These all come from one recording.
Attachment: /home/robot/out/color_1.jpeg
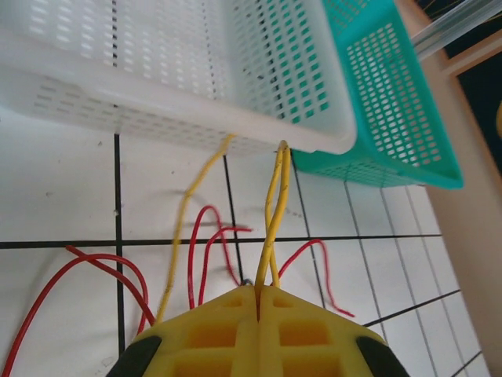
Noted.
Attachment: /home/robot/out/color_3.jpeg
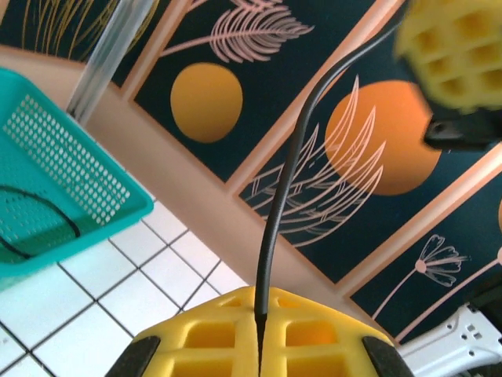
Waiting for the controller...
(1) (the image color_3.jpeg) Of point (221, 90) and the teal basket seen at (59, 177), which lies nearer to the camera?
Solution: teal basket seen at (59, 177)
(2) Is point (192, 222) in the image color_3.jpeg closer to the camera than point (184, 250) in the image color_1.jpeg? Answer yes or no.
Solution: no
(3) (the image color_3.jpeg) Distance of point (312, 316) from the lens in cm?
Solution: 7.3
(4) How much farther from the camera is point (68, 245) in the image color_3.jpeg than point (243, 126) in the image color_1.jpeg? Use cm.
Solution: 17.3
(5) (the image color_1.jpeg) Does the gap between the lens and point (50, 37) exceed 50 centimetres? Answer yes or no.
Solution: no
